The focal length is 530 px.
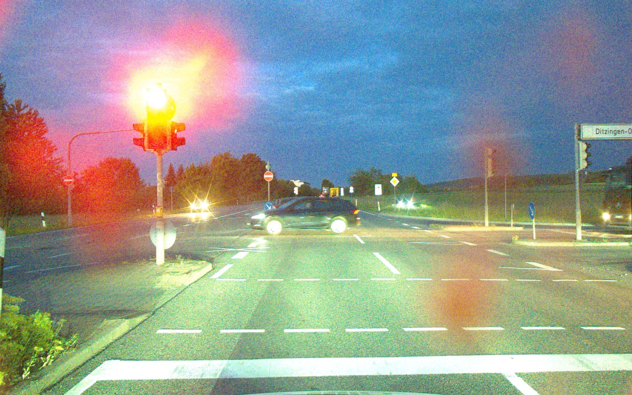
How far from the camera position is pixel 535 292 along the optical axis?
863cm

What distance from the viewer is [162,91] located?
10193 millimetres

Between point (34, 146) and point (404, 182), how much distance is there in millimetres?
28567

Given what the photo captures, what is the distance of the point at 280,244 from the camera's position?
17183 millimetres

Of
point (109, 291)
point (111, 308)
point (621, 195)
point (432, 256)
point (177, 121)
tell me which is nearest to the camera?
point (111, 308)

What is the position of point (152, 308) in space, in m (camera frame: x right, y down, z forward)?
(-2.27, 1.47, 7.14)

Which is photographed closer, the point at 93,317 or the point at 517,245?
the point at 93,317

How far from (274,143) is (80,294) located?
27143 millimetres

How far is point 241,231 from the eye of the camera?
926 inches

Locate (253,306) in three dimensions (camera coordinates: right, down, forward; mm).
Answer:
(-933, 1488, 7368)

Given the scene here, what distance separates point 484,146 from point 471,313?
20.1 m

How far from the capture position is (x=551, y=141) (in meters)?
18.1

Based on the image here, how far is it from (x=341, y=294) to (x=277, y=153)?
89.4 ft

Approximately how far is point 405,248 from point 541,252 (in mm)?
3817

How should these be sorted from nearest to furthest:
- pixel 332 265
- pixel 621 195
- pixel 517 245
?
pixel 332 265 → pixel 517 245 → pixel 621 195

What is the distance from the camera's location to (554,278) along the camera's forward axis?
402 inches

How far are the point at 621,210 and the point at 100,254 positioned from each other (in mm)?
21660

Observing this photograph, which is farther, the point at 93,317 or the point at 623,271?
the point at 623,271

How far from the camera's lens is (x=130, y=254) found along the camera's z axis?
47.5ft

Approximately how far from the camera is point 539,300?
7965 millimetres

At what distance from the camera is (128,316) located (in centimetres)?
637

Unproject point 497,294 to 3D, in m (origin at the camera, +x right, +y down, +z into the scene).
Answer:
(2.79, 1.51, 8.42)

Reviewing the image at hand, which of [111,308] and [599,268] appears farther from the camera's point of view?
[599,268]
